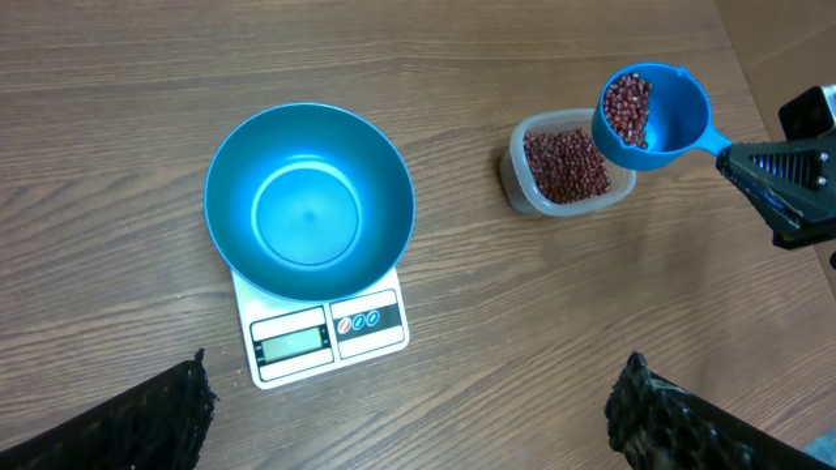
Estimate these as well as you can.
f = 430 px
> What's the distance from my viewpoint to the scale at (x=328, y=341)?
~40.2 cm
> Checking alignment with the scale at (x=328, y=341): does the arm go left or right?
left
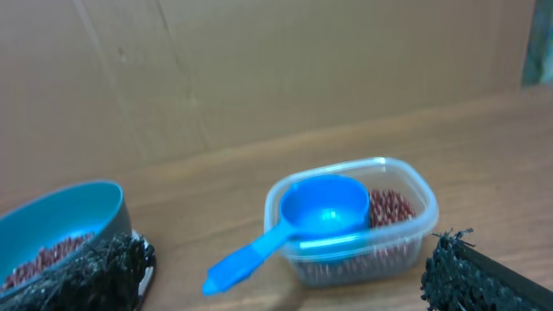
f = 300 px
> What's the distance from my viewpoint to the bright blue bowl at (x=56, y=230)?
~36.2 cm
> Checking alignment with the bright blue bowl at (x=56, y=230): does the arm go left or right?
left
